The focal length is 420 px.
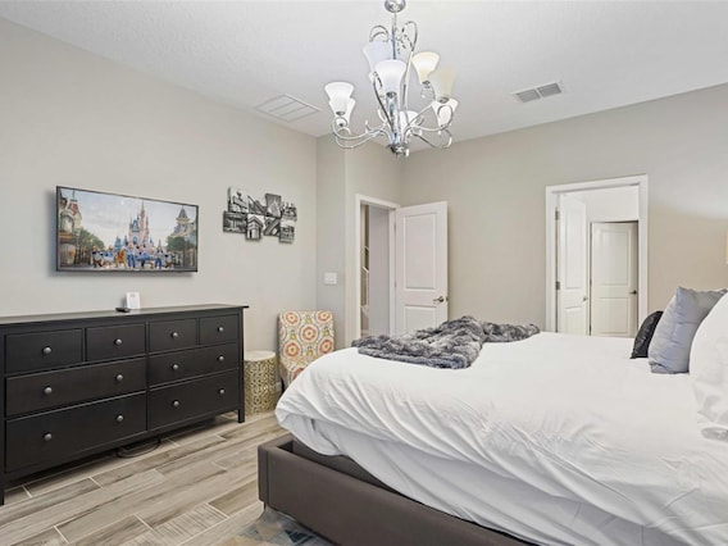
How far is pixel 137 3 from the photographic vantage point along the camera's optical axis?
2409 millimetres

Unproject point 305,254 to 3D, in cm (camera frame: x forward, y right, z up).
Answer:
(459, -62, 20)

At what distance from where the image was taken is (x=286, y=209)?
4368mm

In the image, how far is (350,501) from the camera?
5.65 ft

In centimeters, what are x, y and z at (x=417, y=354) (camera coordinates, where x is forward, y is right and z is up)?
(204, 26, -39)

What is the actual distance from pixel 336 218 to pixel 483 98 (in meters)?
1.85

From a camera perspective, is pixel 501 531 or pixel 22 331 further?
pixel 22 331

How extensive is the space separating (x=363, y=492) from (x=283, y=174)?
336 cm

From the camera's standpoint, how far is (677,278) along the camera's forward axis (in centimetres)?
347

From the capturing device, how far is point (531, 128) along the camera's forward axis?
423 cm

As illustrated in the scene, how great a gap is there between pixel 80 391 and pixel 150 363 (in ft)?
1.41

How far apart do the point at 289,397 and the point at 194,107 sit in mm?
2757

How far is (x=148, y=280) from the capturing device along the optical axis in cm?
332

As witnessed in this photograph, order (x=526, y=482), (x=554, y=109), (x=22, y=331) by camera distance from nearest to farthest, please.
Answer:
(x=526, y=482) → (x=22, y=331) → (x=554, y=109)

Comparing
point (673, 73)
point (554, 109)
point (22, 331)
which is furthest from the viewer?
point (554, 109)

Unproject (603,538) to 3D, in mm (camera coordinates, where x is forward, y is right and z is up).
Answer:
(1208, 694, -771)

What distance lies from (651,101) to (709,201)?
976 millimetres

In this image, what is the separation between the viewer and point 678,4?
2277 mm

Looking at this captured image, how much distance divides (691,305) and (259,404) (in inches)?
126

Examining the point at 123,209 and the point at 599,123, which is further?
the point at 599,123

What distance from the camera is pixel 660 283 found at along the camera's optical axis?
3556mm

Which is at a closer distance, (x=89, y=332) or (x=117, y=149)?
(x=89, y=332)

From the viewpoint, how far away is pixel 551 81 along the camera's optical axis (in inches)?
127
